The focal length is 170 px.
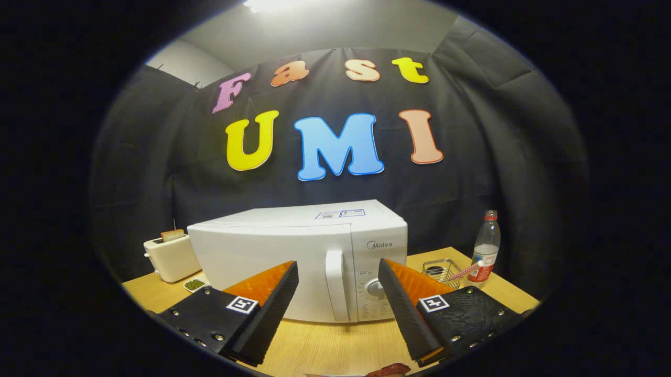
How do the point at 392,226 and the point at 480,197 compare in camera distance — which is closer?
the point at 392,226

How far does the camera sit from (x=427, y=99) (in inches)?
25.19

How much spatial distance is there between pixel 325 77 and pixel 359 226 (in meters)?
0.886

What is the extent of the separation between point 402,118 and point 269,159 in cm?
62.1

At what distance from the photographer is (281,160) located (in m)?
0.692

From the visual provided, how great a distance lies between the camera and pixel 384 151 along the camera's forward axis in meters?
0.663

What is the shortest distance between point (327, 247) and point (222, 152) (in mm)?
835

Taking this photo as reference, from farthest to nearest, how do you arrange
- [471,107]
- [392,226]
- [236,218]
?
[471,107], [236,218], [392,226]

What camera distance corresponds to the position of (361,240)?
20.7cm

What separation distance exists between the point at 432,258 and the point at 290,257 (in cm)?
45.3

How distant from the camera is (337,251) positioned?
208 mm

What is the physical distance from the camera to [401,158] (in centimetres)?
65.6

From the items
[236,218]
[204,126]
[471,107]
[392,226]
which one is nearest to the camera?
[392,226]

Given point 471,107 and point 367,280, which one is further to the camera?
point 471,107

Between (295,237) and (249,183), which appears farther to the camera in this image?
(249,183)

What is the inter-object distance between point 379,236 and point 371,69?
0.963m

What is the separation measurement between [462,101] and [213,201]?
1405mm

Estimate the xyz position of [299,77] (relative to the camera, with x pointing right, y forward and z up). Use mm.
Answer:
(-231, 698, 738)

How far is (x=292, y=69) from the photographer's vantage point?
2.306 feet

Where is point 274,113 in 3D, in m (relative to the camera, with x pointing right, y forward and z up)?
(-0.321, 0.697, 0.452)

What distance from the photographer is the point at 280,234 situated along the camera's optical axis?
0.212m

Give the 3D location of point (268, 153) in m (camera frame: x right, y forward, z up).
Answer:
(-0.324, 0.695, 0.213)

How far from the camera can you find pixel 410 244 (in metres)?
0.647
